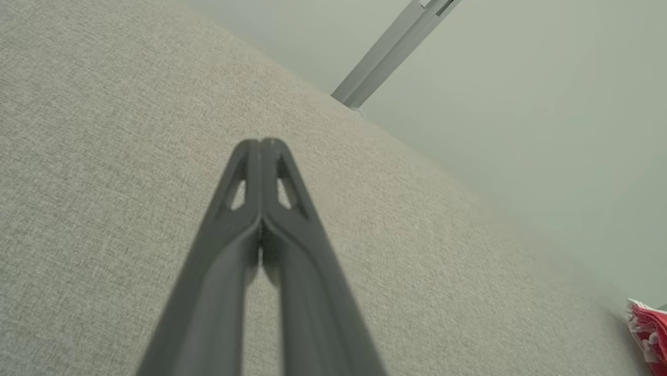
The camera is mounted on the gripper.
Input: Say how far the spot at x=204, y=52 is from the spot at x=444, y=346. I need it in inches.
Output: roughly 11.6 inches
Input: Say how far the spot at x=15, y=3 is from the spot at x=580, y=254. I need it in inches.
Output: roughly 48.2 inches
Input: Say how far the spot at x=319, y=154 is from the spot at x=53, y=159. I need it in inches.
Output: roughly 8.5 inches
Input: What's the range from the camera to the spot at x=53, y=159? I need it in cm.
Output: Depth: 20.7 centimeters.
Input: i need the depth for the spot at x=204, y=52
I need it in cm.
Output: 37.2 centimeters, roughly.
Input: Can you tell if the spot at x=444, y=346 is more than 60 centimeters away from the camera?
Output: No.
